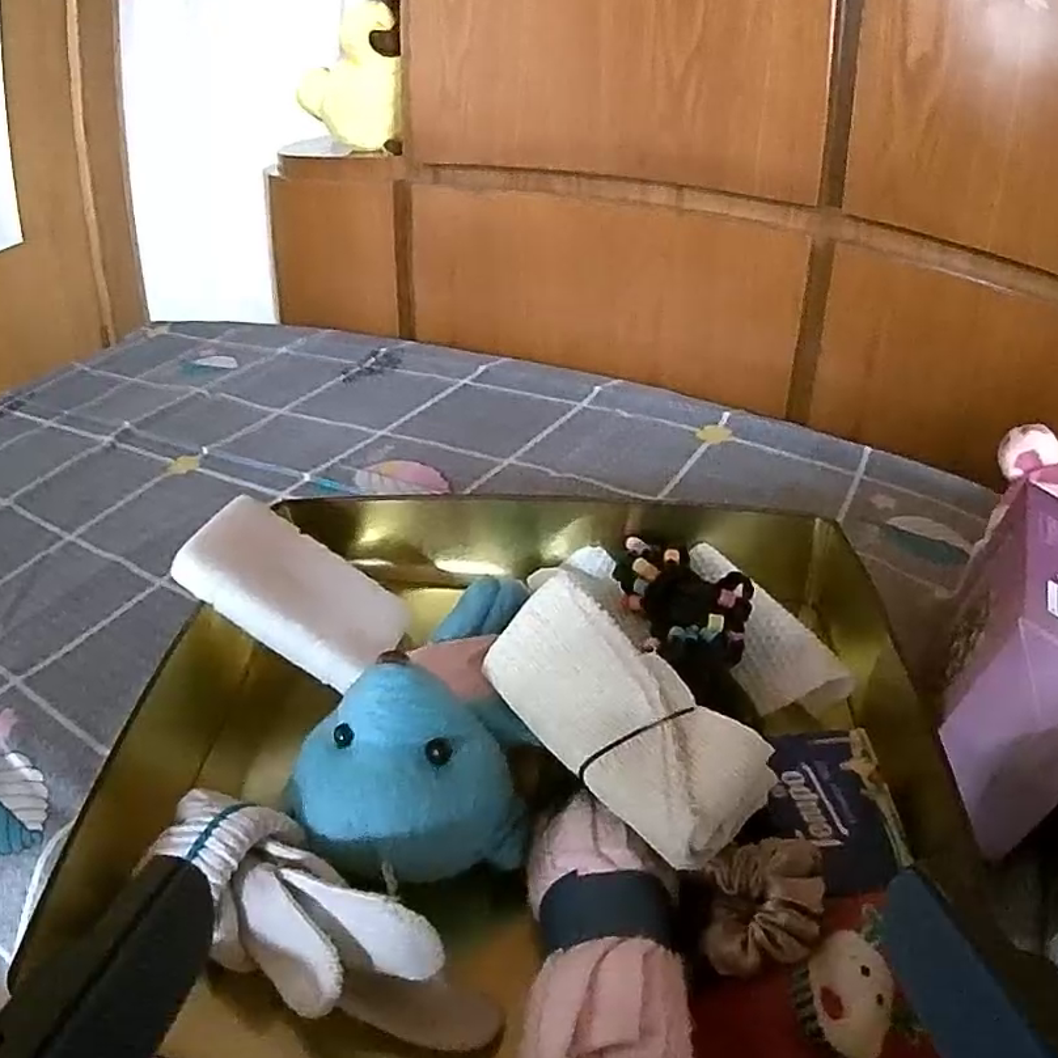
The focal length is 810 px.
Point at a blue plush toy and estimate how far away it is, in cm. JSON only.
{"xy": [397, 784], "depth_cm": 23.8}
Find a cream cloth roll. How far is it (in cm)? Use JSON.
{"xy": [681, 784], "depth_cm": 22.2}
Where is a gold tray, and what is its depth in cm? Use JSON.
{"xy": [223, 714], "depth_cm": 32.1}
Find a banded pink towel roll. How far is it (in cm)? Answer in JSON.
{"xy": [608, 1015], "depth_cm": 18.3}
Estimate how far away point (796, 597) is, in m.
0.39
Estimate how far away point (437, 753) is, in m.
0.24
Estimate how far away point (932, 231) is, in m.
0.46
